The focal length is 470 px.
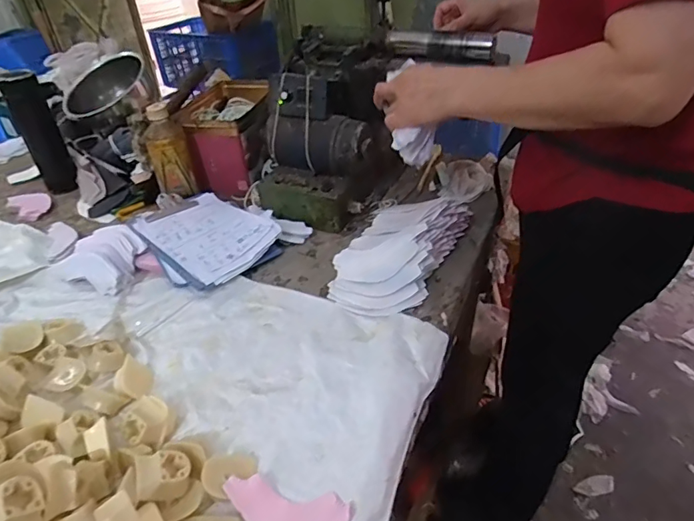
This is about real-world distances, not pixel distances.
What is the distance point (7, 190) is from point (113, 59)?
35.4 centimetres

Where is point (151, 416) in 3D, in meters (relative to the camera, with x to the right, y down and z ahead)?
(-0.200, 0.159, 0.481)

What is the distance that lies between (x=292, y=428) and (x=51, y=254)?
0.53m

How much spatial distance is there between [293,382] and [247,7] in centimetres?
229.1

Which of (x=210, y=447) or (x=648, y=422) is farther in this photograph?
(x=648, y=422)

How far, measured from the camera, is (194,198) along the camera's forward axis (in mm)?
829

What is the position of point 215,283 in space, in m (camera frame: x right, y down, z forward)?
(-0.185, 0.032, 0.665)

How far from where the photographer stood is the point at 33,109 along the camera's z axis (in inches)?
34.23

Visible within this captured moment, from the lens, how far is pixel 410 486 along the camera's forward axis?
983 millimetres

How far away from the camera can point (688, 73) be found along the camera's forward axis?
39.7 cm

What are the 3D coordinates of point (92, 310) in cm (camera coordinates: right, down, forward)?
(-35.3, 6.9, 65.4)

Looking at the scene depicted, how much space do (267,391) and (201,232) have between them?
0.32 m

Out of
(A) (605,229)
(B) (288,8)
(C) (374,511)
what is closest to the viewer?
(C) (374,511)

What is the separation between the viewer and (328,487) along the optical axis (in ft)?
1.45

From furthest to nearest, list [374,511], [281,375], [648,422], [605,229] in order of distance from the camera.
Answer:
[648,422] → [605,229] → [281,375] → [374,511]

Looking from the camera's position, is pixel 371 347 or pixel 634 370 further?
pixel 634 370

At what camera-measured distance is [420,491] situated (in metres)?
0.98

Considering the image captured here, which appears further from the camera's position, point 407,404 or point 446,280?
point 446,280

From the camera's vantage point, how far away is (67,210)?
0.89 metres

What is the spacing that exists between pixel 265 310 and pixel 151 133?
0.39 metres

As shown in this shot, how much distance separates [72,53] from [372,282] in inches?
37.06

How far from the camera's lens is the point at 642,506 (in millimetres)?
1073

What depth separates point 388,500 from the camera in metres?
0.44
